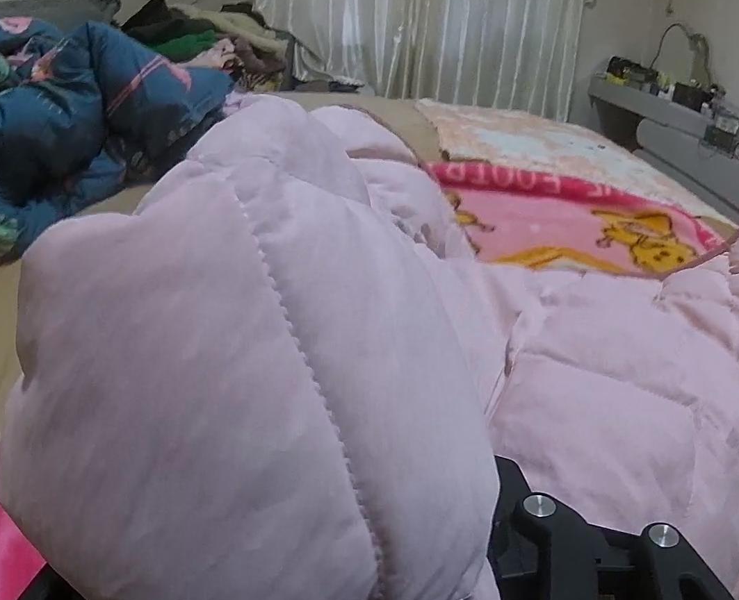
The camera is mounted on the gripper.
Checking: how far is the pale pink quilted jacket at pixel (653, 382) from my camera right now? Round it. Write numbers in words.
Twelve centimetres

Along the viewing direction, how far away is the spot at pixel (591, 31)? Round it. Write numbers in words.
Two hundred twenty-three centimetres

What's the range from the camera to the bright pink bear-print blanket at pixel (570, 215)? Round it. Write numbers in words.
Sixty-one centimetres

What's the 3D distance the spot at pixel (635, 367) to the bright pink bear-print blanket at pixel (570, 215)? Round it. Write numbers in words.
Fifty-six centimetres

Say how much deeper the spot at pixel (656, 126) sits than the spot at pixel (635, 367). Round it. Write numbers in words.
One hundred sixty-nine centimetres

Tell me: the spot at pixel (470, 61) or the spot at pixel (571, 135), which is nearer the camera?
The spot at pixel (571, 135)

